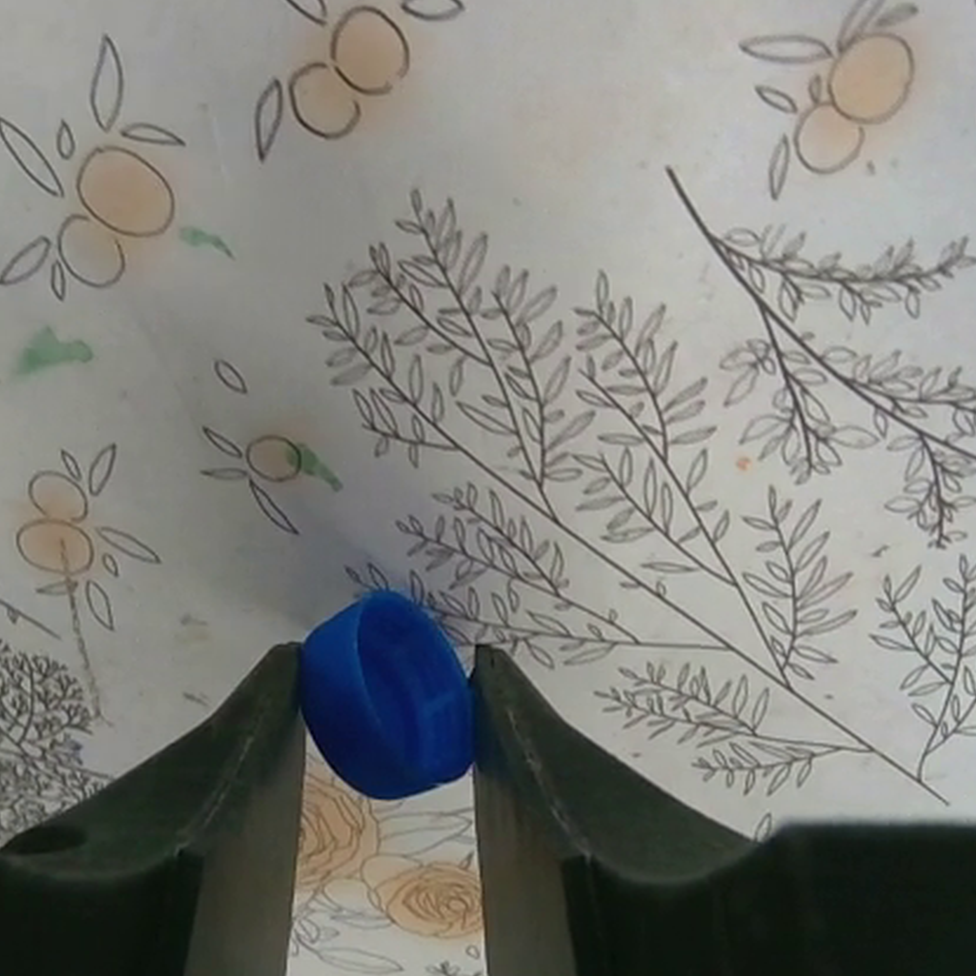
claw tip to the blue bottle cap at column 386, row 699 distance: 0.8 centimeters
